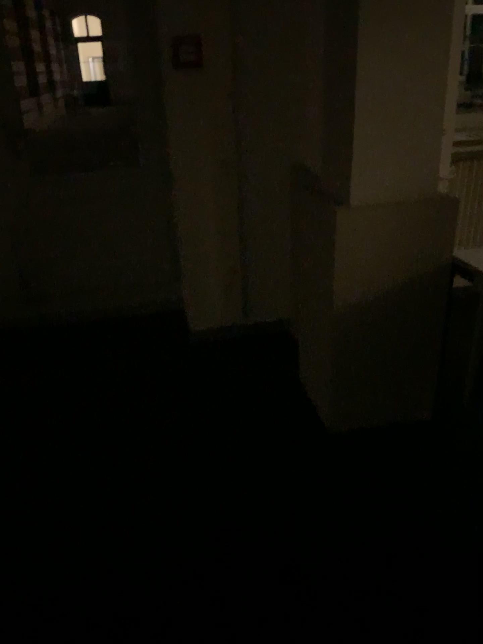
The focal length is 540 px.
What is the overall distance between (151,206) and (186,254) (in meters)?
0.48

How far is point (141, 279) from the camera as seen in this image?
344 cm

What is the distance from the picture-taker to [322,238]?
7.07ft

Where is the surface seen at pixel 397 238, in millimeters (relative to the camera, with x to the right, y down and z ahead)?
(584, -283, 2008)

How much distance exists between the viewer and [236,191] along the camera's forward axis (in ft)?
9.31

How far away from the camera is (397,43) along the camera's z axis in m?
1.77

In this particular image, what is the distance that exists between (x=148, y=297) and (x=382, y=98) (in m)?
2.08

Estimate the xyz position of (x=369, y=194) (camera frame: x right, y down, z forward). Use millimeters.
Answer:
(469, -439, 1955)

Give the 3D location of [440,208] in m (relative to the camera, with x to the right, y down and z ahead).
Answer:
(0.74, -0.39, 2.01)

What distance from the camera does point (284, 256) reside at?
9.92ft

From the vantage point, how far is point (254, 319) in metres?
3.19

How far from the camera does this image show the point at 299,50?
8.54 ft

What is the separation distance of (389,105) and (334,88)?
0.82 ft

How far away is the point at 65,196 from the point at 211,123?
1067 millimetres

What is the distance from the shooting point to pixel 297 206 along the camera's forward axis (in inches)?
114

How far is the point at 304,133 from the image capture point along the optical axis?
274 centimetres
